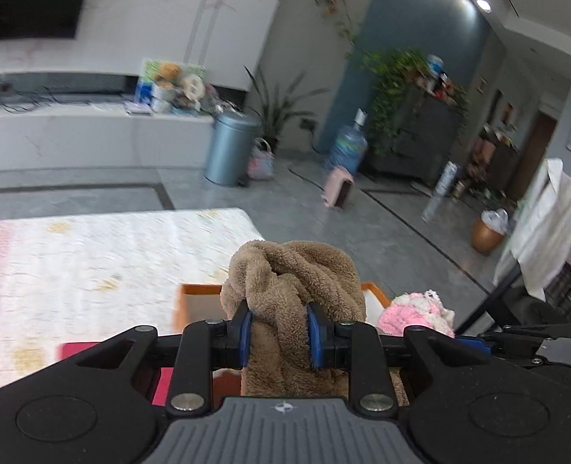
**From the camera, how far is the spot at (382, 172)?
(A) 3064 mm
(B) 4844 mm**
(A)

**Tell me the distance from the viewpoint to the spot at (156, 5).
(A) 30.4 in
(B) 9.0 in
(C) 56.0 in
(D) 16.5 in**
(C)

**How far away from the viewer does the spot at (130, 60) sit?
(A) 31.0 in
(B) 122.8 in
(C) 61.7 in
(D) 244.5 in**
(C)

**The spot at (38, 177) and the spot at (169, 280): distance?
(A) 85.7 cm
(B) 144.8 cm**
(B)

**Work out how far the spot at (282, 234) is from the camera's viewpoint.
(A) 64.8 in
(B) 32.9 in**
(A)

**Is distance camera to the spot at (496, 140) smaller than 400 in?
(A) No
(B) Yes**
(B)

